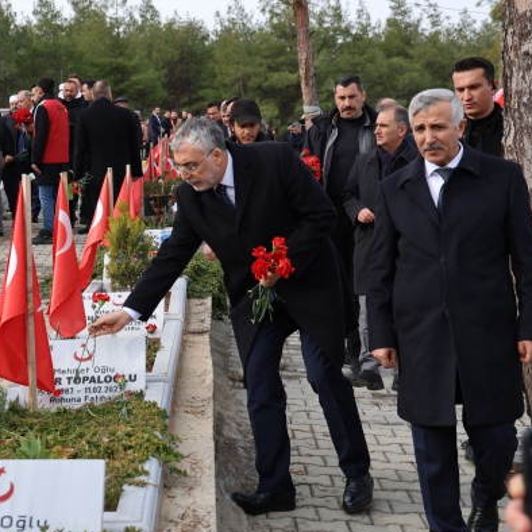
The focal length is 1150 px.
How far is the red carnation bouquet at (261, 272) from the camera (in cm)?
509.4
